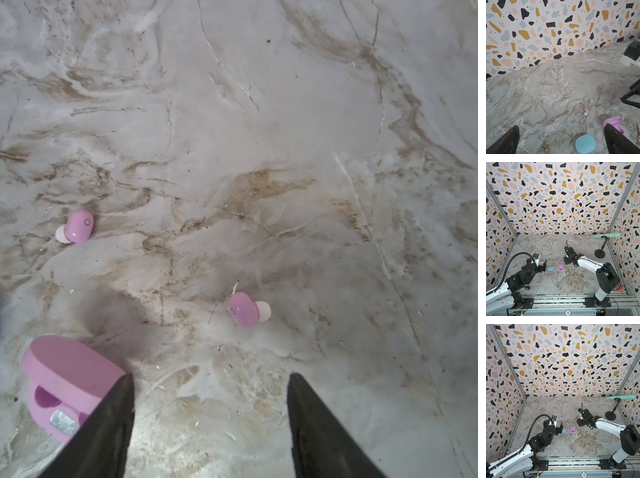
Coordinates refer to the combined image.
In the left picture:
1. Which way should the end effector shift to line up with the open pink case at pixel (x=66, y=368), left or right?
A) left
B) right
A)
2. How far is the open pink case at pixel (x=66, y=368) from me, looking through this camera?
A) 3 inches
B) 5 inches
B)
